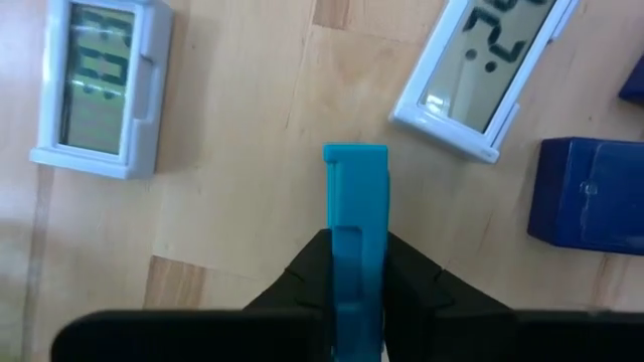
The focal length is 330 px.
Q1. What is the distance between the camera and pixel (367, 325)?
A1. approx. 0.079 metres

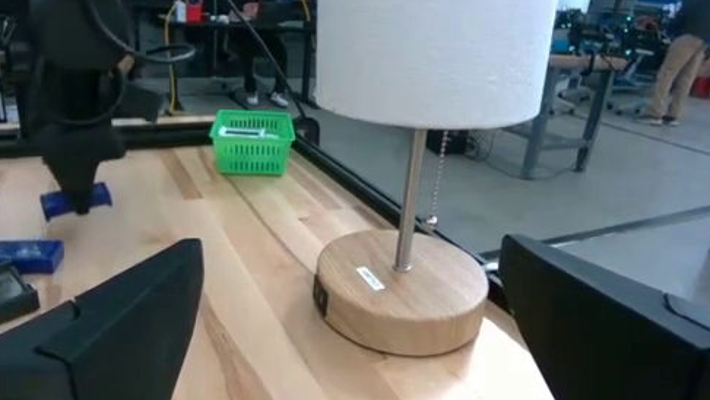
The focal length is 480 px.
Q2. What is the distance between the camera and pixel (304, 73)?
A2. approx. 4.761 metres

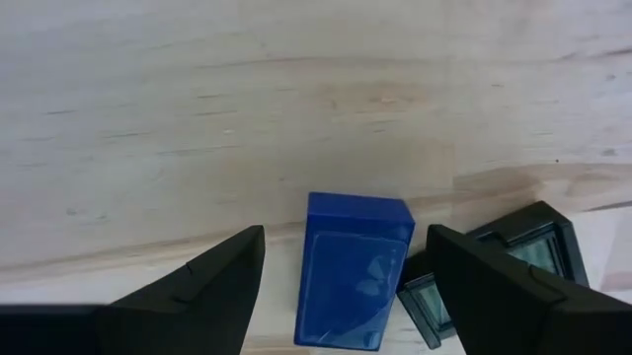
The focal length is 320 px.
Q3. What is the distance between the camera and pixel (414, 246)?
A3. approx. 0.119 metres

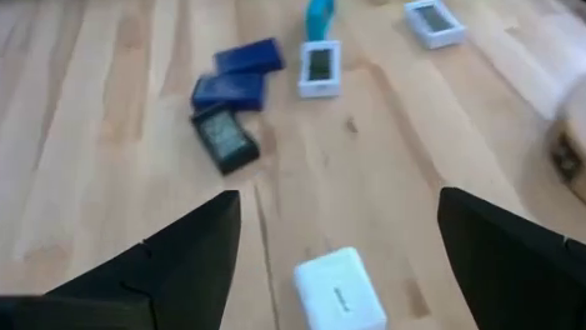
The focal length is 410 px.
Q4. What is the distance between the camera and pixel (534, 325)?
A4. approx. 0.070 metres

